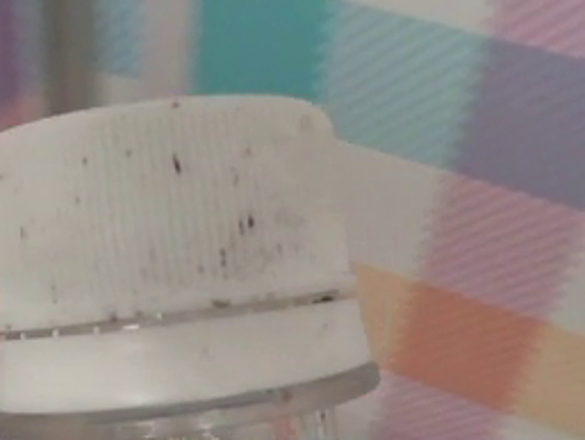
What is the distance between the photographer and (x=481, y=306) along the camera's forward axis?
0.60m

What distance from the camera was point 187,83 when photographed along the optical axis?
594mm

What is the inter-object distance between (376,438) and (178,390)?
647 millimetres

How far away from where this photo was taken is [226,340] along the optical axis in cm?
7.6

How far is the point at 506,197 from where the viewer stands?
0.56 metres

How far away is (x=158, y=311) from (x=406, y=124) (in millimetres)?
491

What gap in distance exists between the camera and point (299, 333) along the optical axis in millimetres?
80

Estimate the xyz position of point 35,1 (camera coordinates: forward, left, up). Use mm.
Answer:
(561, 160, 134)

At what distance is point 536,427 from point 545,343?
7.5cm

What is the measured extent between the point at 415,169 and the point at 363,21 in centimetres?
9.7

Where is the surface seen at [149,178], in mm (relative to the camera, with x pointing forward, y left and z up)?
(77, 12, 3)

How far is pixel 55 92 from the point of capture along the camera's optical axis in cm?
59.9

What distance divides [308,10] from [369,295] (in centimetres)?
20.1

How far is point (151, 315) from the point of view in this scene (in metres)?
0.07

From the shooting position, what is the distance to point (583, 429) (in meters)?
0.62

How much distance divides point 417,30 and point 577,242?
6.31 inches

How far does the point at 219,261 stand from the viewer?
7.7cm

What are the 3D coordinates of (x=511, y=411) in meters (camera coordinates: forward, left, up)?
(0.638, -0.155, -0.137)
